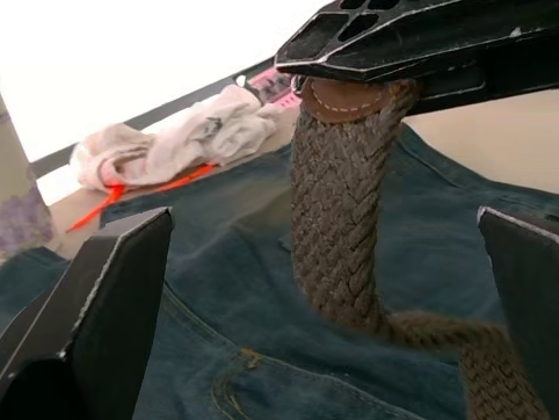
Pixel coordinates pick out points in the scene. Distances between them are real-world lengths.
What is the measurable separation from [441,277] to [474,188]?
0.12 m

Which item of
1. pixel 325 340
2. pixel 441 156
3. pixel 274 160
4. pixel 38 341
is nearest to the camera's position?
pixel 38 341

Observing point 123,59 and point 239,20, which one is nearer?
point 123,59

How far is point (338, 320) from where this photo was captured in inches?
4.53

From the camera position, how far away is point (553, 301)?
0.07 m

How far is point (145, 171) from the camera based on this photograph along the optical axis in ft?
1.73

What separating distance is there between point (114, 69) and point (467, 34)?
805 millimetres

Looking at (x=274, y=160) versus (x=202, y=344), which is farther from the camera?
(x=274, y=160)

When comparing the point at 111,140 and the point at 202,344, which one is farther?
the point at 111,140

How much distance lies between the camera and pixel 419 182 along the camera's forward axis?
379 millimetres

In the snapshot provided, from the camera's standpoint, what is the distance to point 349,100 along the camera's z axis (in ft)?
0.34

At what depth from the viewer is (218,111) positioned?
0.55 m

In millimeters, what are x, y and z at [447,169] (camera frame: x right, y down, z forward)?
(143, -34, 384)

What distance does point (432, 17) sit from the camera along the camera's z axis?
86 millimetres

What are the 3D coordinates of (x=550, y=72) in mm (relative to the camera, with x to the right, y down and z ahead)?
(54, -27, 87)

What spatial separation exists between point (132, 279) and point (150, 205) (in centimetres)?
39.6

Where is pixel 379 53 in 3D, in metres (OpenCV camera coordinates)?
(0.021, -0.032, 0.093)

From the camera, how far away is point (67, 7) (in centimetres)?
73.6

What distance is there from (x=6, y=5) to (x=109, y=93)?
0.627 ft

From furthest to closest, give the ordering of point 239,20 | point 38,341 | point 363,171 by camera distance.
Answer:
point 239,20 → point 363,171 → point 38,341

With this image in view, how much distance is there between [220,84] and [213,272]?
27.88 inches

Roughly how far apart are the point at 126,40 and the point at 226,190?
1.684ft

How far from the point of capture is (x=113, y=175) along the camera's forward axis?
1.702 ft
